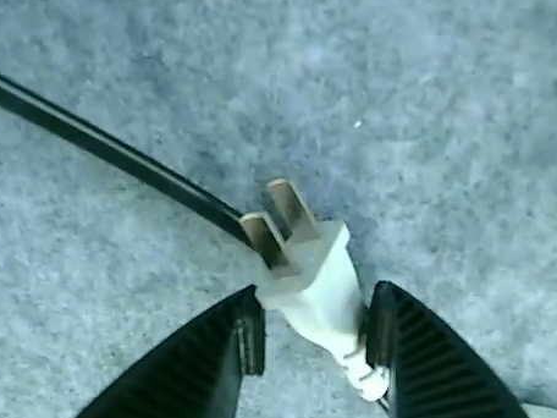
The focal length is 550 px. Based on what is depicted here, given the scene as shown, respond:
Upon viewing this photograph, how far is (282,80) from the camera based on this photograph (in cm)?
11.8

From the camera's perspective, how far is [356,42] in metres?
0.11

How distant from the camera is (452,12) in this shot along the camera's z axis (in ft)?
0.35

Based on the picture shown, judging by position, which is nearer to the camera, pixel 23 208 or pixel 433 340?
pixel 433 340

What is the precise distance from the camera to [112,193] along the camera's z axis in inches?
5.35

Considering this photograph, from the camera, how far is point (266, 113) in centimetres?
12.1

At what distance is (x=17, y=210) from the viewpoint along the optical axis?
0.14 metres

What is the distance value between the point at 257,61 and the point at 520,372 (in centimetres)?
10.4

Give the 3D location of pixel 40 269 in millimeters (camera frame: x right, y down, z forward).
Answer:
(-62, 16, 150)

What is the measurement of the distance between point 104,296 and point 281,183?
0.06 m

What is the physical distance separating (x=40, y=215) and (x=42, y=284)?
21 millimetres

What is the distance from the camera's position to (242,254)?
5.41 inches

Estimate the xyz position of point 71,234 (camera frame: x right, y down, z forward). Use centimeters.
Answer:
(-5.2, 0.6, 14.3)

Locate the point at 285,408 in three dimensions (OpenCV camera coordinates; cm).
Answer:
(0.2, 5.7, 16.1)

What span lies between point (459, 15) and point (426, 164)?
0.03 meters

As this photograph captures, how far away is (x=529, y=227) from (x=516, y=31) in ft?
0.15

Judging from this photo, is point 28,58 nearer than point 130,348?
Yes

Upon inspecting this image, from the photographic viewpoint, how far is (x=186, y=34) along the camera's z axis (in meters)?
0.12

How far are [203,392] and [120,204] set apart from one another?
59 mm

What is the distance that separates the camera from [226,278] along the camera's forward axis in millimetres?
141
